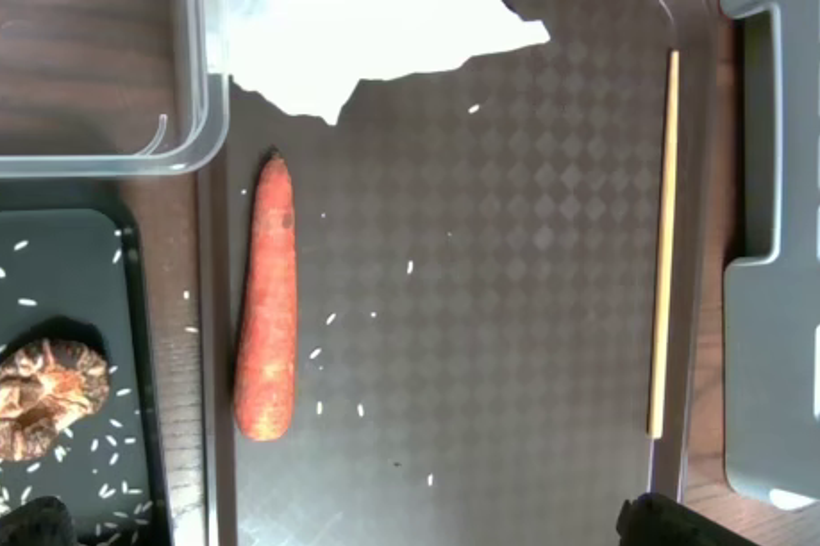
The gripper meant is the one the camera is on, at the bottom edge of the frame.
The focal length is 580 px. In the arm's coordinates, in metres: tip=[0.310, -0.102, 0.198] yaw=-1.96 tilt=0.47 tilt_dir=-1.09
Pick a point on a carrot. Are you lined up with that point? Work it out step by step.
Carrot: at (267, 350)
Going straight down, the gripper lands at: (221, 351)
Offset right in the image ≈ 0.019 m
Offset up in the image ≈ 0.003 m
Image right, in the arm's axes = (cos(yaw), sin(yaw)) = (cos(-1.96), sin(-1.96)) = (-0.379, -0.925)
Image up, in the arm's axes = (-sin(yaw), cos(yaw)) = (0.925, -0.379)
Move = offset right * image right + offset up * image up = 0.019 * (-0.379, -0.925) + 0.003 * (0.925, -0.379) = (-0.004, -0.019) m
Target = tip + move = (0.310, -0.102) + (-0.004, -0.019) = (0.306, -0.121) m
Length of the move = sqrt((-0.004)^2 + (-0.019)^2) = 0.019 m
Lined up (within 0.02 m)? 0.019 < 0.02, so yes
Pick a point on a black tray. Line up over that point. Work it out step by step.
Black tray: at (413, 520)
Going straight down, the gripper lands at: (221, 351)
Offset right in the image ≈ 0.107 m
Offset up in the image ≈ -0.103 m
Image right, in the arm's axes = (cos(yaw), sin(yaw)) = (cos(-1.96), sin(-1.96)) = (-0.379, -0.925)
Image up, in the arm's axes = (-sin(yaw), cos(yaw)) = (0.925, -0.379)
Move = offset right * image right + offset up * image up = 0.107 * (-0.379, -0.925) + (-0.103) * (0.925, -0.379) = (-0.136, -0.060) m
Target = tip + move = (0.310, -0.102) + (-0.136, -0.060) = (0.174, -0.162) m
Length of the move = sqrt((-0.136)^2 + (-0.060)^2) = 0.149 m
Lined up before moving (within 0.02 m)? 0.149 >= 0.02, so no
